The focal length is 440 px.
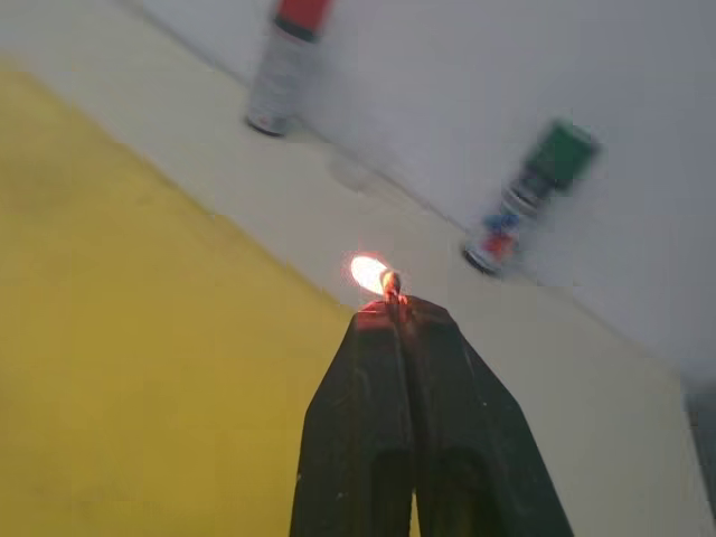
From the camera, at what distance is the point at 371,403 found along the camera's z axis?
6.3cm

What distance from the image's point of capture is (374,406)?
63mm

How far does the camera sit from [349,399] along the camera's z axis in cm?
6.5

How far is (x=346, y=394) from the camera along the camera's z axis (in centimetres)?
6.6

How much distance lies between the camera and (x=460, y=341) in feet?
0.25

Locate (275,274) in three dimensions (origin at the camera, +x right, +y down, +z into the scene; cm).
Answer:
(-6.4, 0.8, 34.2)

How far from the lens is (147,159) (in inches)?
15.31

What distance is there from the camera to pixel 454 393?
0.214 ft

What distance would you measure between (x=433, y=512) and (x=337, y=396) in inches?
0.84

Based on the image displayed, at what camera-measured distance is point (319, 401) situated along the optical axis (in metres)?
0.07

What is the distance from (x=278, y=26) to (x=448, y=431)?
479 millimetres

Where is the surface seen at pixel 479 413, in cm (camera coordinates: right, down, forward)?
(1.8, 2.2, 6.3)

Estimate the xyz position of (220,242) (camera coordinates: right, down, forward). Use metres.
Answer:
(-0.108, -0.018, 0.345)

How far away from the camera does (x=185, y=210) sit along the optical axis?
13.99 inches

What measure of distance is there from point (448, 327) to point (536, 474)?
0.03 meters
